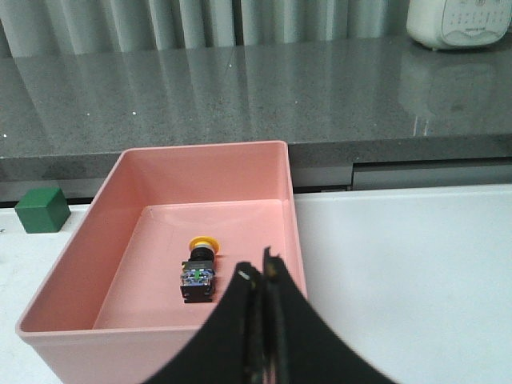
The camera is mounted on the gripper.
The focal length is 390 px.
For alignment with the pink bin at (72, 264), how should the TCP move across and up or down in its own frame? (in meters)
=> Left by 0.191 m; down by 0.151 m
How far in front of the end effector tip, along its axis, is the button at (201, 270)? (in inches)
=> Approximately 11.7 in
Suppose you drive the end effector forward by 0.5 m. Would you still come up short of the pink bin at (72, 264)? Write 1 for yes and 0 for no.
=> 0
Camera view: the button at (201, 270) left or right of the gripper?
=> Left
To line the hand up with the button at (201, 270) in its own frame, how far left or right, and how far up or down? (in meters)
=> Left by 0.066 m; down by 0.186 m
